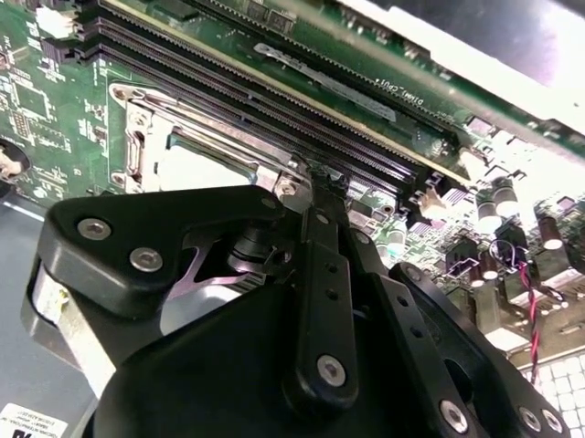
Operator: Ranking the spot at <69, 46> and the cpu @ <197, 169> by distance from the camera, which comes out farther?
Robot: The more distant is the cpu @ <197, 169>.
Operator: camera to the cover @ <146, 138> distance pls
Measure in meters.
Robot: 0.159 m or so.
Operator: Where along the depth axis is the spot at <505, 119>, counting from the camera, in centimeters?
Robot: Its depth is about 5.0 cm.
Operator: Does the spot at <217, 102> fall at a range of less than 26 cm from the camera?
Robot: yes
